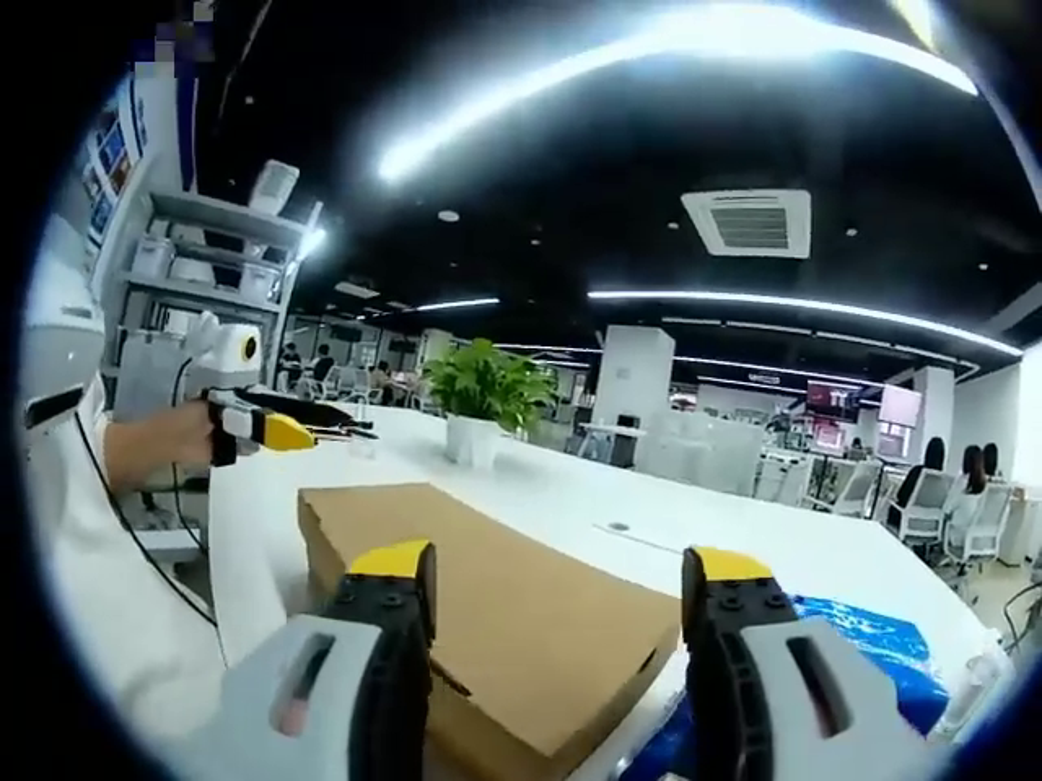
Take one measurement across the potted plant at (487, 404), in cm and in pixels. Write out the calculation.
Actual size ≈ 26.5 cm
Endpoints: (444, 358), (512, 431)
Size in the image = √((512 - 444)² + (431 - 358)²) = 100 px
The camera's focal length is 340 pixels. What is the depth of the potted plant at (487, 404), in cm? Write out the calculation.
Distance from the camera = focal length · actual size / size in the image = 340 · 26.5 / 100 = 90.1 cm
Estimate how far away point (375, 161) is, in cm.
210.7
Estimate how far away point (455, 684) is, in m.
0.09
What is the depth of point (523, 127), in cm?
174.8
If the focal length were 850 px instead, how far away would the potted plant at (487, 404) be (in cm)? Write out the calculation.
Distance from the camera = focal length · actual size / size in the image = 850 · 26.5 / 100 = 225.2 cm
